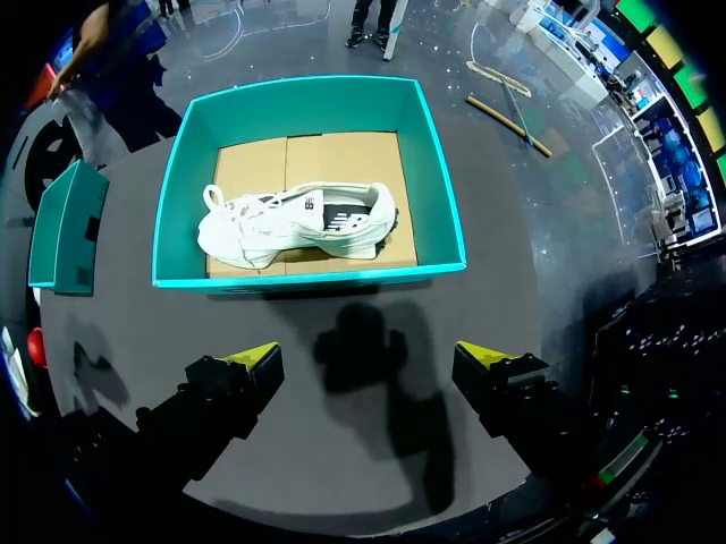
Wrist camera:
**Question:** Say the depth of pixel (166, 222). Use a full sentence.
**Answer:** Measured from the camera, pixel (166, 222) is 22.6cm away.

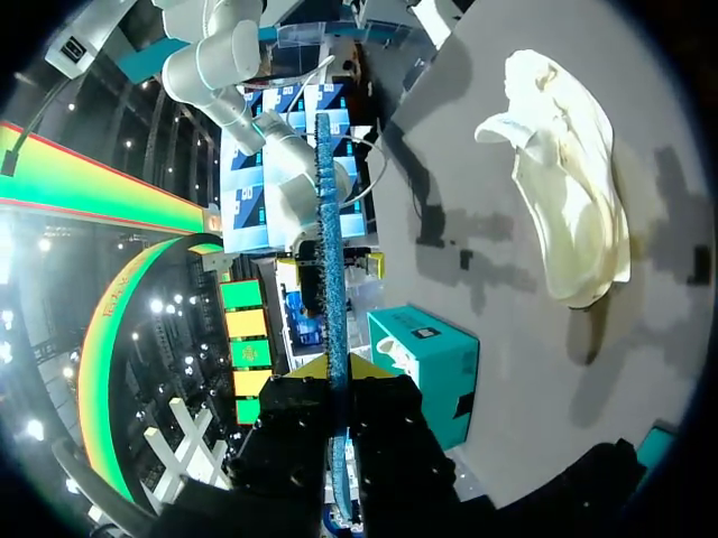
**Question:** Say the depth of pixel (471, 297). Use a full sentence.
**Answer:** Measured from the camera, pixel (471, 297) is 42.3cm away.

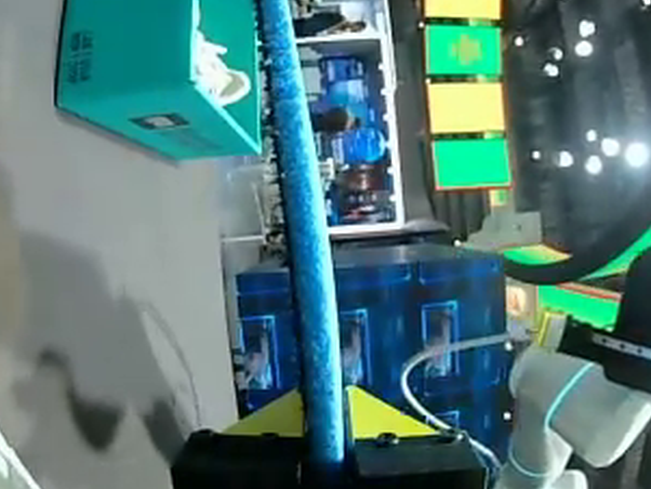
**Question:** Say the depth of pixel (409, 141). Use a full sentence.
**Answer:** Measured from the camera, pixel (409, 141) is 717.7cm away.

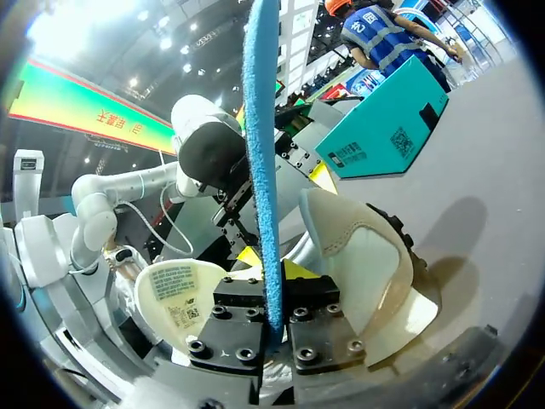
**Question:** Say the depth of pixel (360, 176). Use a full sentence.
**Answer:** Measured from the camera, pixel (360, 176) is 44.4cm away.

